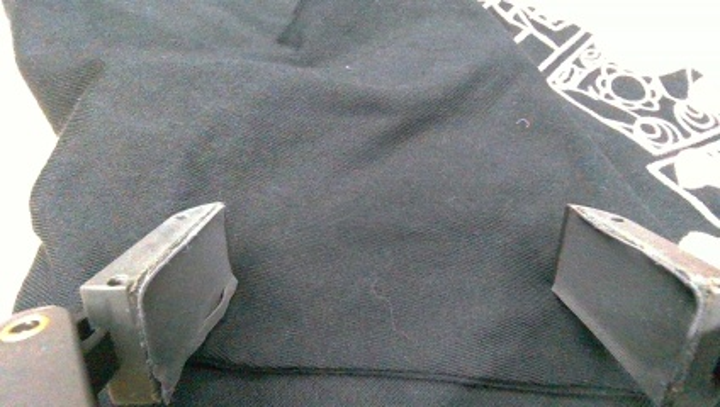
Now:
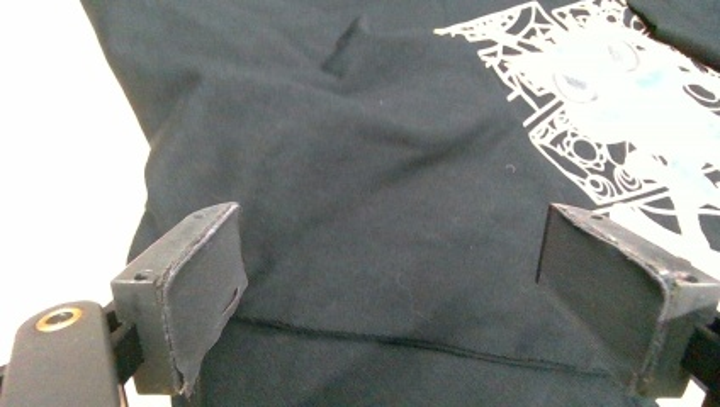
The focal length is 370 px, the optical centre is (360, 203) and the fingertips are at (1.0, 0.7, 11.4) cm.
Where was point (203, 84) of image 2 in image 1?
[107, 75]
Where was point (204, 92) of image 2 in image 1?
[107, 84]
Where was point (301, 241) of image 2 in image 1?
[247, 250]
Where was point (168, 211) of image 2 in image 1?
[60, 235]
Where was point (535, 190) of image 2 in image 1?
[561, 147]
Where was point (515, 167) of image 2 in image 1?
[530, 121]
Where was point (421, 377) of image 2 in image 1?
out of view
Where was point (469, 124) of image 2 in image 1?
[461, 75]
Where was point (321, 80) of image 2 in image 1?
[276, 54]
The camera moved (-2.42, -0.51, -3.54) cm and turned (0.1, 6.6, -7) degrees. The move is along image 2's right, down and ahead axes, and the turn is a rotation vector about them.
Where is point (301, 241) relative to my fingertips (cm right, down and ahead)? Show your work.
Match in image 1: (247, 250)
Lens distortion: small
With the camera's turn undone = (247, 250) rotated by (-0.1, -6.6, 7) degrees = (193, 235)
Parallax in x = 193 - 301 = -108 px
Pixels from centre = 193 - 360 = -167 px
Depth = (focal length * move right - pixels from centre * move ahead) / parallax = (370 * (-2.42) - (-167) * (-3.54)) / (-108) = (-895.4 - 591.18) / (-108) = -1486.58 / (-108) = 13.8 cm
Right of the camera = (x - centre x) * depth / focal length = (301 - 360) * 13.8 / 370 = -2.2 cm
Down from the camera = (y - centre y) * depth / focal length = (241 - 203) * 13.8 / 370 = 1.4 cm
Offset = (right, down, depth) - fingertips = (-2.2, 1.4, 13.8) - (1.0, 0.7, 11.4) = (-3.2, 0.7, 2.4) cm
Between the fingers? no
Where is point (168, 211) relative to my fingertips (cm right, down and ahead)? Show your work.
Match in image 1: (60, 235)
Lens distortion: small
With the camera's turn undone = (60, 235) rotated by (-0.1, -6.6, 7) degrees = (-20, 196)
Parallax in x = -20 - 168 = -188 px
Pixels from centre = -20 - 360 = -380 px
Depth = (focal length * move right - pixels from centre * move ahead) / parallax = (370 * (-2.42) - (-380) * (-3.54)) / (-188) = (-895.4 - 1345.2) / (-188) = -2240.6 / (-188) = 11.9 cm
Right of the camera = (x - centre x) * depth / focal length = (168 - 360) * 11.9 / 370 = -6.2 cm
Down from the camera = (y - centre y) * depth / focal length = (211 - 203) * 11.9 / 370 = 0.3 cm
Offset = (right, down, depth) - fingertips = (-6.2, 0.3, 11.9) - (1.0, 0.7, 11.4) = (-7.2, -0.4, 0.5) cm
Between the fingers? no
